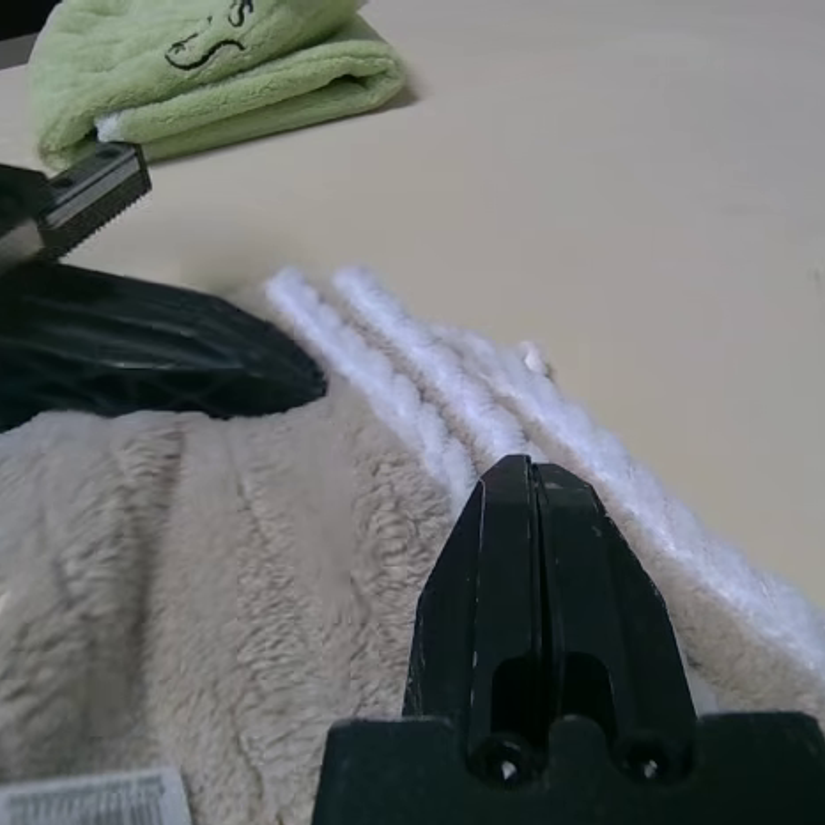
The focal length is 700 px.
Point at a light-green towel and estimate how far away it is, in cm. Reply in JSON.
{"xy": [177, 78], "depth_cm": 32.5}
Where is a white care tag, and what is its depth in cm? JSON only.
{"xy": [135, 809], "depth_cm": 9.8}
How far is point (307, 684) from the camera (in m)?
0.11
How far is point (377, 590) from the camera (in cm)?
12.3
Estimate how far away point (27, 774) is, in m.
0.10
